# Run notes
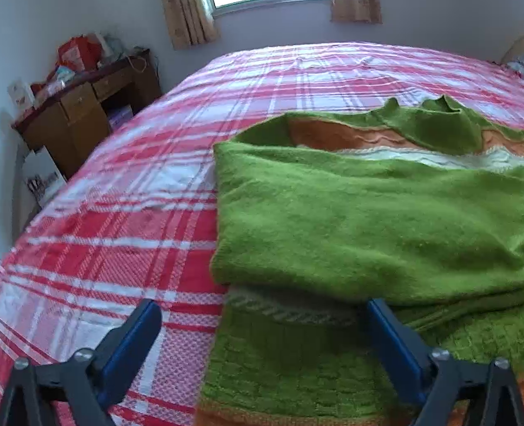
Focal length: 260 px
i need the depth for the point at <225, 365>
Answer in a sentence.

In camera coordinates, the point at <225, 365> has a depth of 3.8in.

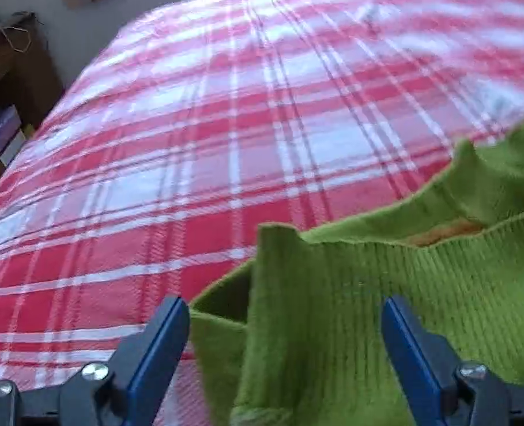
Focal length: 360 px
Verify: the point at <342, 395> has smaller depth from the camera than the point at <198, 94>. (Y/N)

Y

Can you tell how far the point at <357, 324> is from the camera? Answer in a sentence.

Relative to the camera, the point at <357, 324> sits at a depth of 5.6in.

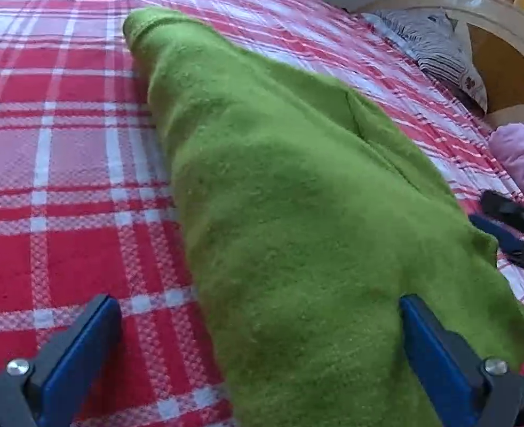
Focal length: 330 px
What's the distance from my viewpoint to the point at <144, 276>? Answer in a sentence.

From the look of it, the point at <144, 276> is 5.0in from the camera.

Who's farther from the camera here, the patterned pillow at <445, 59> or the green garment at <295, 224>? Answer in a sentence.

Between the patterned pillow at <445, 59> and the green garment at <295, 224>, the greater distance from the camera belongs to the patterned pillow.

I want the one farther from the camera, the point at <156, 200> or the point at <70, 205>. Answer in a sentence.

Looking at the point at <156, 200> and the point at <70, 205>, the one further back is the point at <156, 200>.

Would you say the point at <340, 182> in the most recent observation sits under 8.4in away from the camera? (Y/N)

Y

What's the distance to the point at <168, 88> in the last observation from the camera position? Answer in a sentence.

The z-distance from the camera to the point at <168, 88> in the last observation is 5.9in.

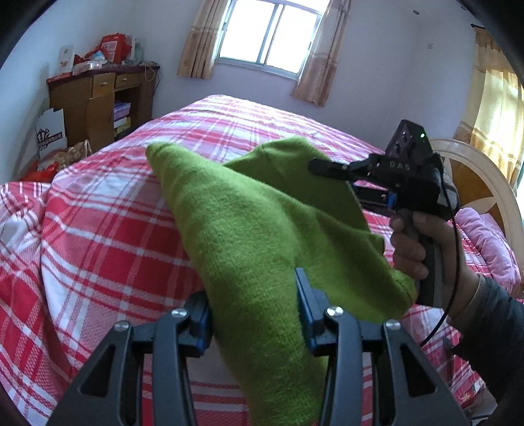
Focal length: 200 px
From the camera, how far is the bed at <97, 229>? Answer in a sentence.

In this image, the depth of the bed at <97, 229> is roughly 6.4in.

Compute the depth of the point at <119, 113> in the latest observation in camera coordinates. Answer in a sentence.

The distance from the camera to the point at <119, 113> in the latest observation is 50.6in.

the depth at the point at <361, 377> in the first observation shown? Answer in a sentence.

The range from the camera to the point at <361, 377> in the first observation shown is 3.3in.

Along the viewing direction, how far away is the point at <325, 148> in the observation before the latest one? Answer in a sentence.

The estimated depth of the point at <325, 148> in the observation before the latest one from the camera is 5.3in.

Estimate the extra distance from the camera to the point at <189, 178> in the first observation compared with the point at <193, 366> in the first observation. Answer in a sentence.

The depth offset of the point at <189, 178> in the first observation relative to the point at <193, 366> in the first observation is 4.9in.

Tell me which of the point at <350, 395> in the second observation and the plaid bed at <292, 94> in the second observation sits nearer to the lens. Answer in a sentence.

In the comparison between the point at <350, 395> in the second observation and the plaid bed at <292, 94> in the second observation, the closer to the camera is the point at <350, 395> in the second observation.

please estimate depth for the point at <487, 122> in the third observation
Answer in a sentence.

The estimated depth of the point at <487, 122> in the third observation from the camera is 42.6in.

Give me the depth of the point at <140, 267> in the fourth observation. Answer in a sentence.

Measured from the camera, the point at <140, 267> in the fourth observation is 6.1in away.

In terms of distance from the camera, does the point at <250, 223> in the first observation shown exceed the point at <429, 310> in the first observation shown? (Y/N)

Y

